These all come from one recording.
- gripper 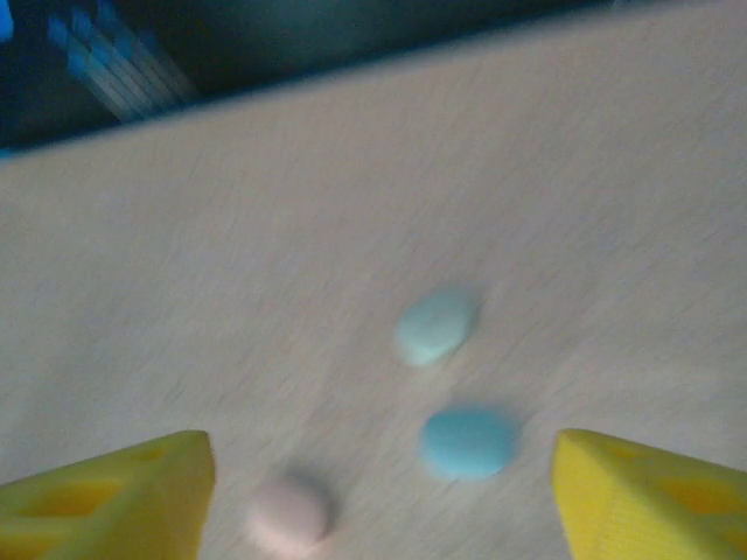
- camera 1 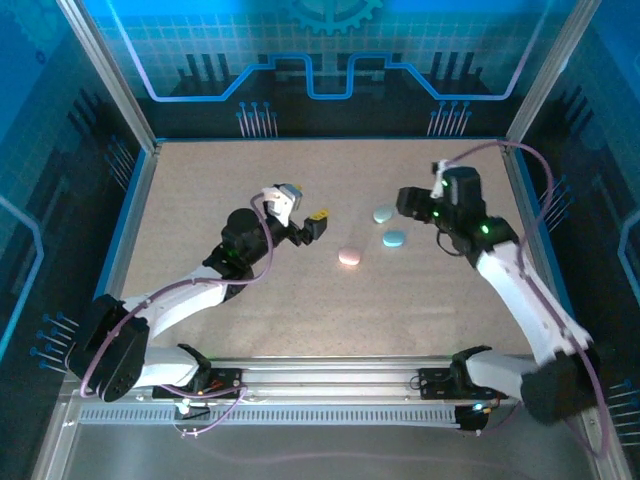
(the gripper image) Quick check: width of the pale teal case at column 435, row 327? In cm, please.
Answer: 4.3 centimetres.
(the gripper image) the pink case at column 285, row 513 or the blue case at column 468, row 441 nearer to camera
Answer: The blue case.
